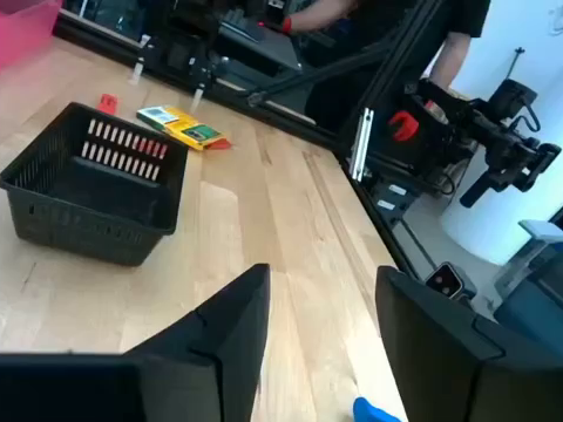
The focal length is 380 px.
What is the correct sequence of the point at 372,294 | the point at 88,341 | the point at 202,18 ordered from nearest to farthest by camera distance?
the point at 88,341 < the point at 372,294 < the point at 202,18

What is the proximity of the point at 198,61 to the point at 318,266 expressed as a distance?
0.456 m

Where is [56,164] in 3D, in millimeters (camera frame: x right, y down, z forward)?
(-199, -41, 336)

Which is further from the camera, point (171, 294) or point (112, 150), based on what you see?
point (112, 150)

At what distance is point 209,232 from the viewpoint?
389 millimetres

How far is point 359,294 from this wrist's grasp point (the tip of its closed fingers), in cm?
33.6

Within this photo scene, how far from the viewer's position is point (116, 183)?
38.2cm

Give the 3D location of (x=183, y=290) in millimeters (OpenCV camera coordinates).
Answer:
(-80, 65, 311)

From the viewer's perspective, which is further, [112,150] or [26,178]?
[112,150]

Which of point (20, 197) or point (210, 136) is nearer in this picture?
point (20, 197)

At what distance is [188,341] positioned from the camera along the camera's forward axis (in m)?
0.062

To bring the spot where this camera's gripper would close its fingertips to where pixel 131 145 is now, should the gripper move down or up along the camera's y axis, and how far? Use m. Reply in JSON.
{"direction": "up", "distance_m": 0.086}

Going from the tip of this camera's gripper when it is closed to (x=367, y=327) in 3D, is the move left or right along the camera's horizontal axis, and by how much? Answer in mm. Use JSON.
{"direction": "right", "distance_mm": 77}

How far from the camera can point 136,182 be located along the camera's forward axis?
0.397 metres

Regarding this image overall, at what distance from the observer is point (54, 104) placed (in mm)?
452

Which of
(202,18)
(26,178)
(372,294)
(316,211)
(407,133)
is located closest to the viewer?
(26,178)

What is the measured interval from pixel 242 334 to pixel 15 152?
375mm

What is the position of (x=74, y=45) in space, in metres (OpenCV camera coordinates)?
(-0.345, -0.276, 0.633)

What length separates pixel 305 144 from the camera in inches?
30.92

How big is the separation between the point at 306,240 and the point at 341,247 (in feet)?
0.188

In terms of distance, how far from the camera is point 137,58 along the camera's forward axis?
671 millimetres

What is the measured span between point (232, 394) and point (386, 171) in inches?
33.45

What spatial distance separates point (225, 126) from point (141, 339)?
0.463 m

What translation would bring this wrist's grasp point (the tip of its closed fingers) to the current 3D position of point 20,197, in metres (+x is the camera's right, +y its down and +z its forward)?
(-0.177, -0.029, 0.132)

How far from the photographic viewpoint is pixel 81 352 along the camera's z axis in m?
0.232

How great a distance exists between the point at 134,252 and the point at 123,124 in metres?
0.155

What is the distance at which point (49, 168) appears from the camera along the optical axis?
321mm
